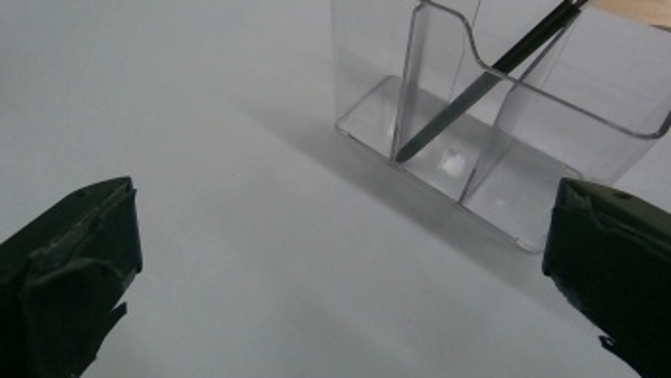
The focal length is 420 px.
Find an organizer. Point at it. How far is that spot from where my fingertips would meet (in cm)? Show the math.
Where the fingertips would meet: pixel (333, 197), depth ≈ 11.2 cm
Organizer: pixel (432, 14), depth ≈ 14.3 cm
Forward = object depth − fingertip depth = 14.3 − 11.2 = 3.1 cm
Right of the fingertips ≈ 3.7 cm
Down from the fingertips ≈ -6.1 cm
Distance = √(forward² + right² + down²) = √(3.1² + 3.7² + (-6.1)²) = 7.8 cm
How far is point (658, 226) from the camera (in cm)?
6.8
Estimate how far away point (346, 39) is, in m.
0.187
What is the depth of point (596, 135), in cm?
12.9
